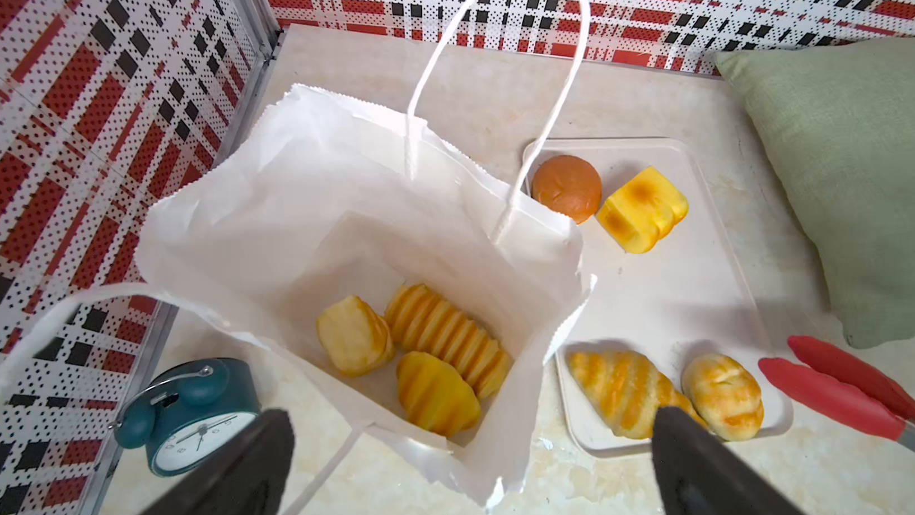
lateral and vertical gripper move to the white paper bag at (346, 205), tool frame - Left 0.11 m, down 0.06 m
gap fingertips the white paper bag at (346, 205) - 0.28 m
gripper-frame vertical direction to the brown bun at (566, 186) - Down
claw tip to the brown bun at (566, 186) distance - 0.42 m
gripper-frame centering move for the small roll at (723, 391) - Right 0.26 m, down 0.24 m
